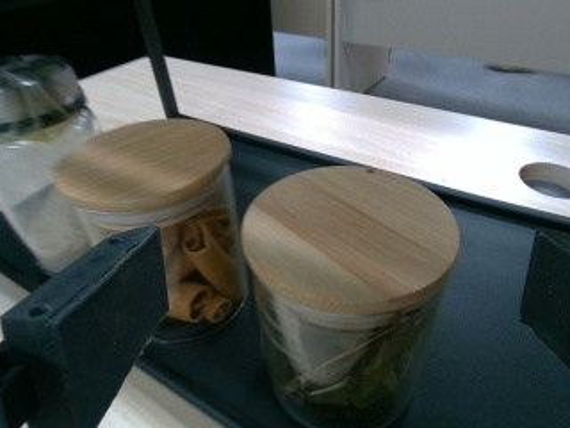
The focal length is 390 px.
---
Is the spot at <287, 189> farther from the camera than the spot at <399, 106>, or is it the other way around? the spot at <399, 106>
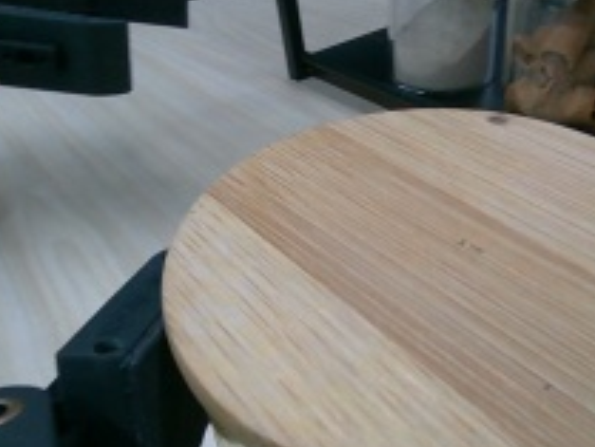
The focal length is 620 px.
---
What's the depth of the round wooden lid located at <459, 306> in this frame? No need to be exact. roughly 7 cm
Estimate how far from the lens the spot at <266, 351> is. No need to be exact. roughly 7 cm
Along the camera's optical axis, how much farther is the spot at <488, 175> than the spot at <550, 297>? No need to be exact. roughly 2 cm
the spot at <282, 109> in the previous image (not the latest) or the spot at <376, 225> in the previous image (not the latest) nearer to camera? the spot at <376, 225> in the previous image (not the latest)
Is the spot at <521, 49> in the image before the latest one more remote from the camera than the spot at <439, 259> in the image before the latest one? yes
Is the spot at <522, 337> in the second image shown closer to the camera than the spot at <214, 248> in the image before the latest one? yes
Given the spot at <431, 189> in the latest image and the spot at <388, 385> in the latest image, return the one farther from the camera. the spot at <431, 189> in the latest image
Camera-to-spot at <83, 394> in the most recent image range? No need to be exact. roughly 7 cm
